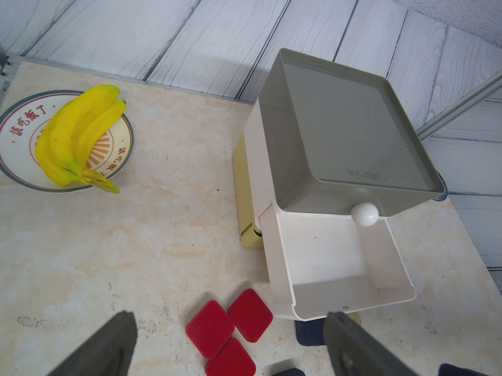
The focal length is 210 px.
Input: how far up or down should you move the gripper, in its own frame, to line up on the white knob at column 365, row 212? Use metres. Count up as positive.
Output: -0.039
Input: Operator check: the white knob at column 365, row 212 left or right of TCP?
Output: right
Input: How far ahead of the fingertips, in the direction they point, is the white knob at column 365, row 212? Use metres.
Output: 0.153
